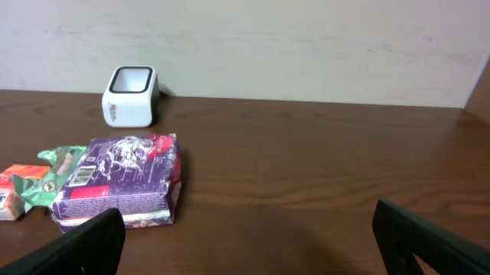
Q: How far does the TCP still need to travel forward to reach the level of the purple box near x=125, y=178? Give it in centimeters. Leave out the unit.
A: 15.3
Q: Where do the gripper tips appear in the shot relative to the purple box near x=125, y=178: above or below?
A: below
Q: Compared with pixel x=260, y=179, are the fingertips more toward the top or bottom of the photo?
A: bottom
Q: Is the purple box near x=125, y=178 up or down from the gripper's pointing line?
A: down
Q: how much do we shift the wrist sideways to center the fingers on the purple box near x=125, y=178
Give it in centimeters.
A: 12.9 to the left
